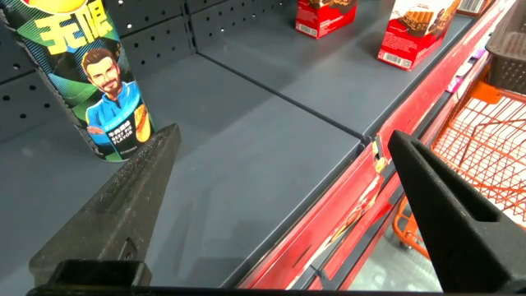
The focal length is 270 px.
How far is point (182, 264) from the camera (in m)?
0.21
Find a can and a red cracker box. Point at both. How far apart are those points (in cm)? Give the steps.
Can: at (64, 31), depth ≈ 19.0 cm
Red cracker box: at (421, 20), depth ≈ 34.6 cm
Offset across the image ≈ 35.7 cm
Depth offset = 34.6 - 19.0 = 15.6 cm
Distance = √(offset across the image² + depth offset²) = √(35.7² + 15.6²) = 39.0 cm
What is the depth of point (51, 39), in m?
0.19
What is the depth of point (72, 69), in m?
0.21
